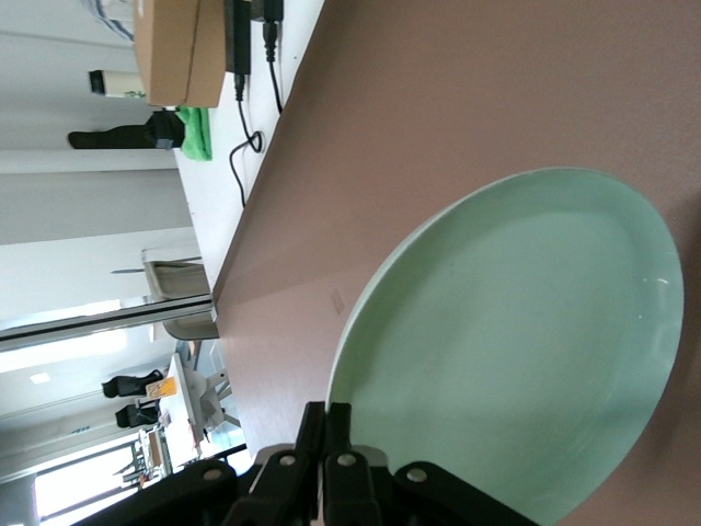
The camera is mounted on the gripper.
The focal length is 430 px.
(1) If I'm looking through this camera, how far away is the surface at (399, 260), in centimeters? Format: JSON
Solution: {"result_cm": 14.6}
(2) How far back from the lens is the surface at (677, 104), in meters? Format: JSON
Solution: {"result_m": 0.212}
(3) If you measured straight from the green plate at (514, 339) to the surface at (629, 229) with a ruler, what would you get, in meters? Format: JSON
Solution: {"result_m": 0.065}
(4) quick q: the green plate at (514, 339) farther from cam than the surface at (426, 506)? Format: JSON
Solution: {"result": true}
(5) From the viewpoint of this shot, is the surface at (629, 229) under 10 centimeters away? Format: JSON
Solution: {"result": false}
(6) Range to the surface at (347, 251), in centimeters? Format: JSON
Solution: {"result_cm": 50.6}
